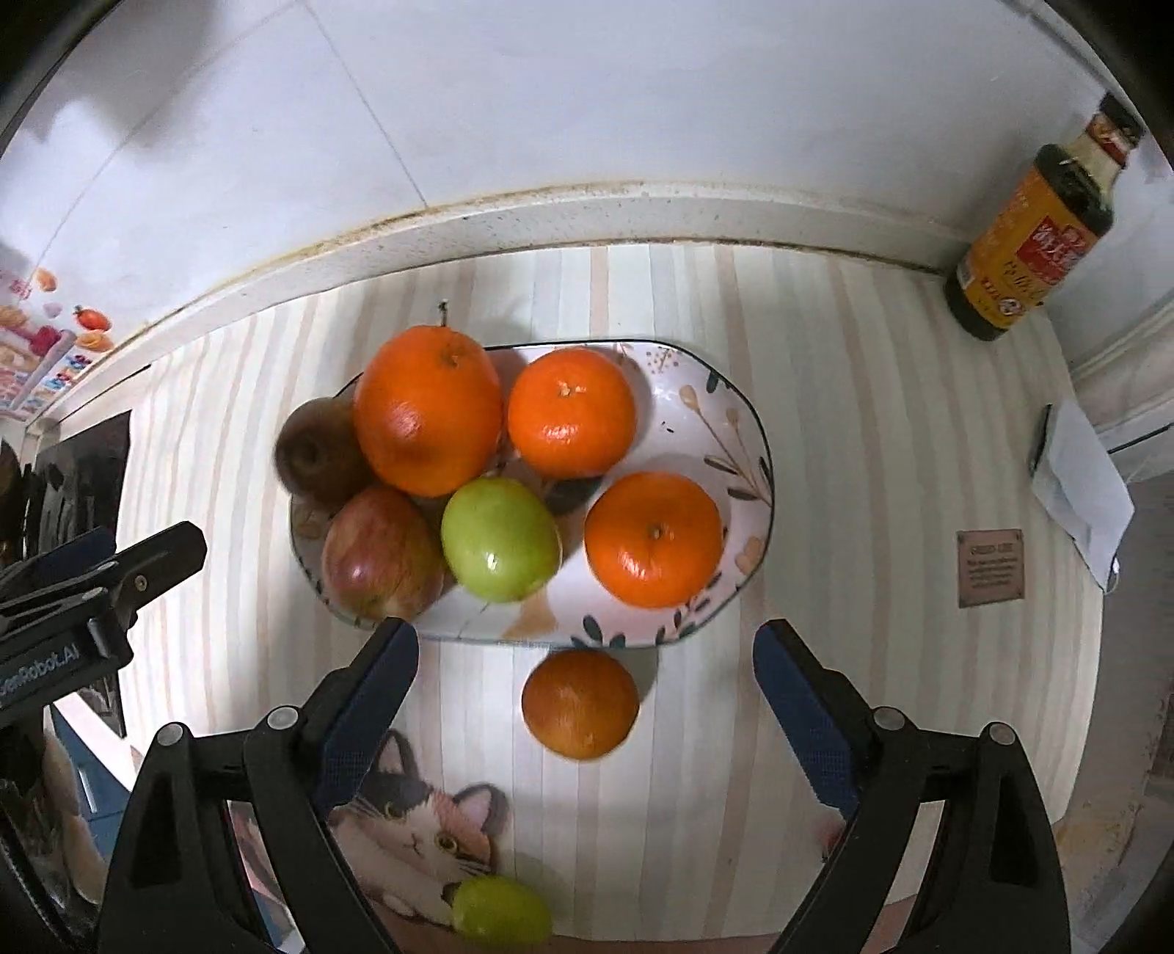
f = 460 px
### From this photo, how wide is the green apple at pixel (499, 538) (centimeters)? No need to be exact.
5cm

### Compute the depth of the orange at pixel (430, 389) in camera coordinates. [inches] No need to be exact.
7in

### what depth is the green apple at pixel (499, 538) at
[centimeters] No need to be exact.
19cm

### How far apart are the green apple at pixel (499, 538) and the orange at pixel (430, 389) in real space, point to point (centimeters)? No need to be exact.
7cm

